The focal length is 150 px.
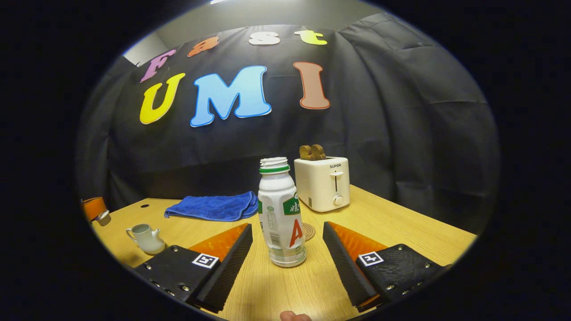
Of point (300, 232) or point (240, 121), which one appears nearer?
point (300, 232)

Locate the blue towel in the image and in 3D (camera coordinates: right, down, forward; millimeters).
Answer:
[214,206], at (-234, 158, 404)

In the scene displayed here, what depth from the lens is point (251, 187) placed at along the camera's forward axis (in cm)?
56.5

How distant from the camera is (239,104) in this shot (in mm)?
514

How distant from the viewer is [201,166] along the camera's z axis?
52.3 centimetres

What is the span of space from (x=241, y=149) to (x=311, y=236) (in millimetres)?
431

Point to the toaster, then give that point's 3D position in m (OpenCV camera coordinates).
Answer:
(322, 183), at (0.091, 0.055, 0.351)

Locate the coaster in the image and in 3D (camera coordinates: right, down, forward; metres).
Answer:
(308, 232), at (0.050, 0.172, 0.283)

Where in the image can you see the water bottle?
[282,213]

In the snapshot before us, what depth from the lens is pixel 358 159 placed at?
60.6 cm

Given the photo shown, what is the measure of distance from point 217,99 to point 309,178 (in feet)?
1.683

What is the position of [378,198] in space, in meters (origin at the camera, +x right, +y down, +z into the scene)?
(0.306, 0.130, 0.389)

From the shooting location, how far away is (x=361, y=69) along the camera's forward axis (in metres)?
0.550

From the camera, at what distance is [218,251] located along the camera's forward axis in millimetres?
80

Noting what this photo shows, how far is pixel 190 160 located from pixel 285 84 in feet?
1.816

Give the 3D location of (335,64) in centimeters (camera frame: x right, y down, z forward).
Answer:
(27.1, -62.4, 57.8)

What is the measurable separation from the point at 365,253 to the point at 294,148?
52.3 centimetres

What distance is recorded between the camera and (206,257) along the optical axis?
0.204 ft

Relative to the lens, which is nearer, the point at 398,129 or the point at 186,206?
the point at 186,206

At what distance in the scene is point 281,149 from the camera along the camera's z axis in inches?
22.26

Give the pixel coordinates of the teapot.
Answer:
(146, 238)
